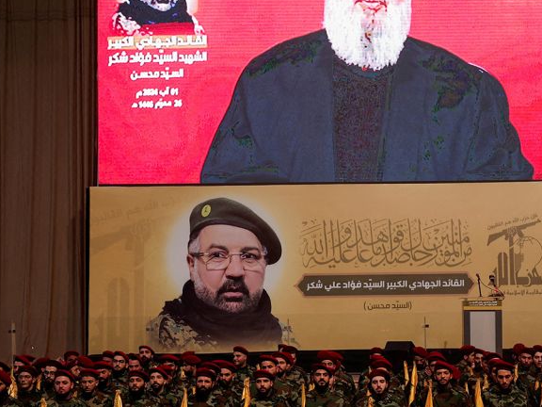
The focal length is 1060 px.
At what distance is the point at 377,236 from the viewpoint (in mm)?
15750

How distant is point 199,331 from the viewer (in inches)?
618

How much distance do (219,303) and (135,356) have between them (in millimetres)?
2320

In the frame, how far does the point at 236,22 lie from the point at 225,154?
81.9 inches

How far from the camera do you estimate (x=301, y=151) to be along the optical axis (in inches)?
655

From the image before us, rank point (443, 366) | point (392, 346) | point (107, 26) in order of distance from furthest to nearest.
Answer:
point (107, 26) > point (392, 346) > point (443, 366)

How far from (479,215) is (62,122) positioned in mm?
7096

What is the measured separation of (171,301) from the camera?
15.8m

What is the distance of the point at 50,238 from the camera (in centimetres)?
1787

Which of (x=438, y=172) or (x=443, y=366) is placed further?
(x=438, y=172)

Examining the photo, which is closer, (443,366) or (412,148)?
(443,366)

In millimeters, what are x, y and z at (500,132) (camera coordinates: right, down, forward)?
(3519, -1099, 16224)

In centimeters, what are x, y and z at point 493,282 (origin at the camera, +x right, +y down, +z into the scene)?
(324, 114, 1527)

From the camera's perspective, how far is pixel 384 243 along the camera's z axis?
15718 millimetres

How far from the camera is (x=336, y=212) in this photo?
15881 mm

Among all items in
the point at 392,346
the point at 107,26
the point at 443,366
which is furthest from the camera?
the point at 107,26

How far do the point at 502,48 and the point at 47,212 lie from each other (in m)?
7.82

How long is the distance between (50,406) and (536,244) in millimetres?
7810

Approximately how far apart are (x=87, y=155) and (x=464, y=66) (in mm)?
6289

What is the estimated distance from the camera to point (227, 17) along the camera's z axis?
1693cm

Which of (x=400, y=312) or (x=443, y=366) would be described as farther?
(x=400, y=312)

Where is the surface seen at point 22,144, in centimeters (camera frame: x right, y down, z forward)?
(-406, -95, 1808)

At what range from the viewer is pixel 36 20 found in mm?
18280
